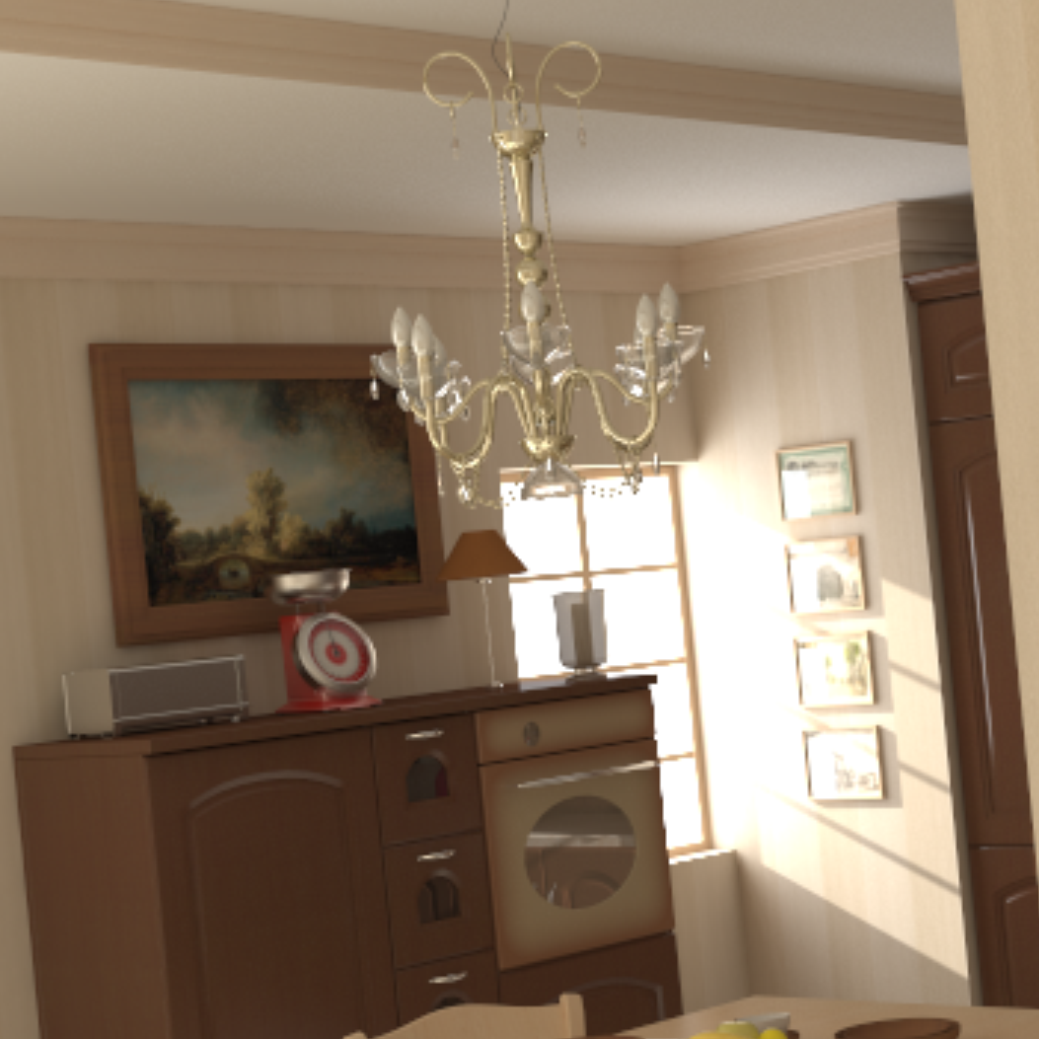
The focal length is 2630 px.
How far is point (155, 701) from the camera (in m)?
5.73
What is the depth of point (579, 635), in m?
6.41
